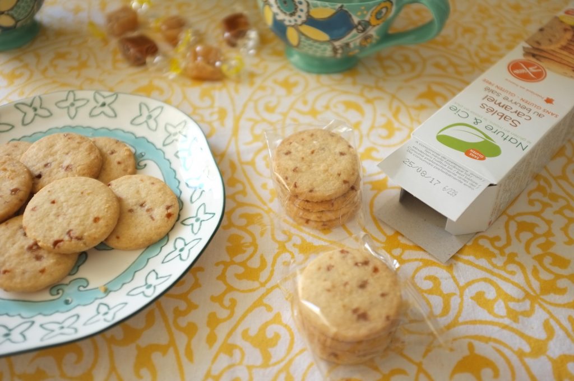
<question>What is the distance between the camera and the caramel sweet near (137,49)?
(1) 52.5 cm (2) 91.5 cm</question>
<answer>(1) 52.5 cm</answer>
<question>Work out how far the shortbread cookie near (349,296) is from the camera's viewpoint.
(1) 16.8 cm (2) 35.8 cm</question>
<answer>(2) 35.8 cm</answer>
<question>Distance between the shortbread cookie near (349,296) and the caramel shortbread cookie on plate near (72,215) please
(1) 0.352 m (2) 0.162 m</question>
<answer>(2) 0.162 m</answer>
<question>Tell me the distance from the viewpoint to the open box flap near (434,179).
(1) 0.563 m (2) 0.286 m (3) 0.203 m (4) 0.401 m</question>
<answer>(4) 0.401 m</answer>
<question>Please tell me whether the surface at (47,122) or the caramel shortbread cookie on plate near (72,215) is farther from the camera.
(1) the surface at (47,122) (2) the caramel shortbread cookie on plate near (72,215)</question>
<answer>(1) the surface at (47,122)</answer>
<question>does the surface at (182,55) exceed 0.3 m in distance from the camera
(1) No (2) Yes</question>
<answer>(2) Yes</answer>
